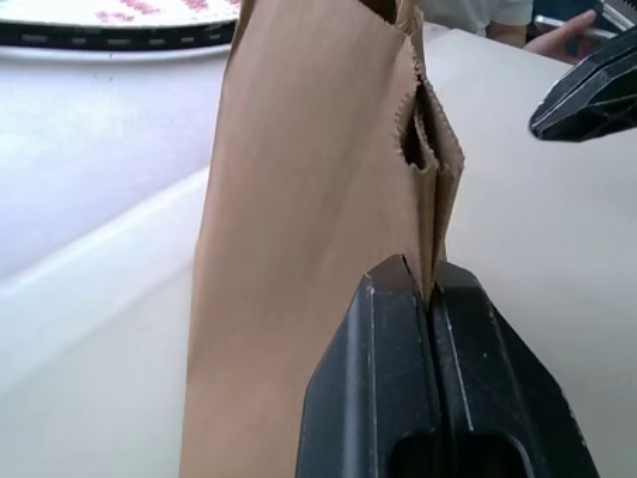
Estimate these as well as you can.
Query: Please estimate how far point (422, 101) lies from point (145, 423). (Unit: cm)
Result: about 16.4 centimetres
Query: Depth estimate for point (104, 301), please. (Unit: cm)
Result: about 24.9 centimetres
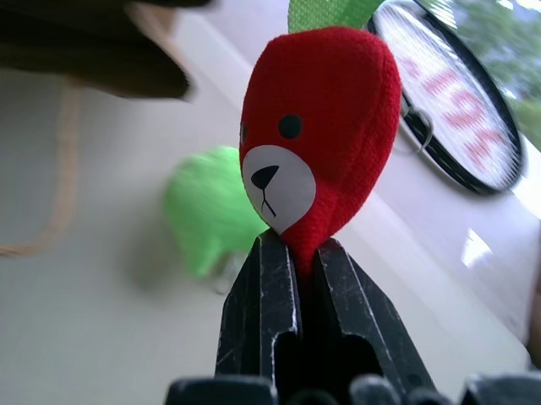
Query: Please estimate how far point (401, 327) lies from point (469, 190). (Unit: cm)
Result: about 44.3 centimetres
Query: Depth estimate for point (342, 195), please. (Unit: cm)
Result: about 7.9 centimetres
